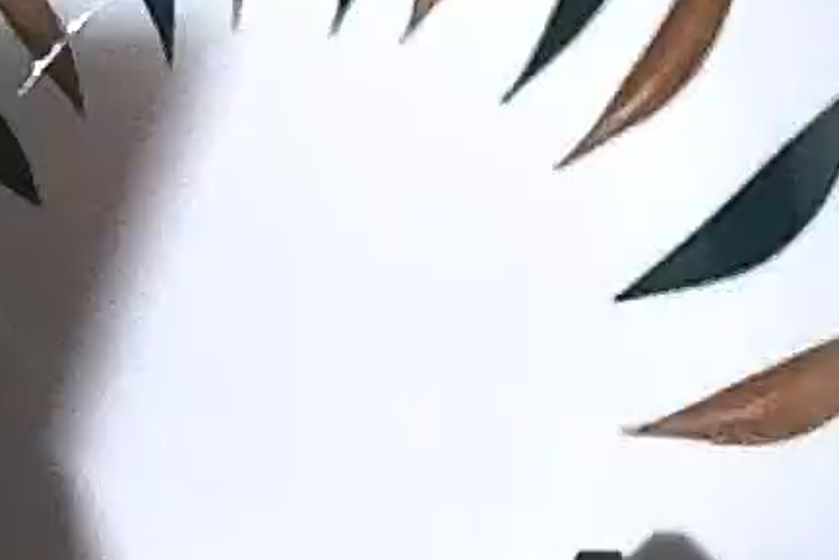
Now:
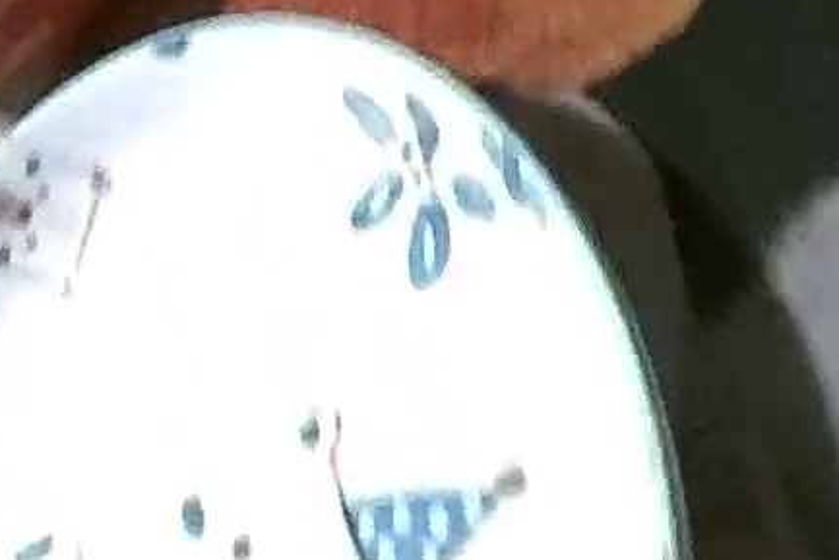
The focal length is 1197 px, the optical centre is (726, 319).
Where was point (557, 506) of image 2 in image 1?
out of view
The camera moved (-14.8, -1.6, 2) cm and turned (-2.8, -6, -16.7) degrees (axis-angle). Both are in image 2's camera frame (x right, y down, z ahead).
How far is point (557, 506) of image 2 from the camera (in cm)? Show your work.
In image 1: out of view, so can't triangulate
Depth: about 17.0 cm
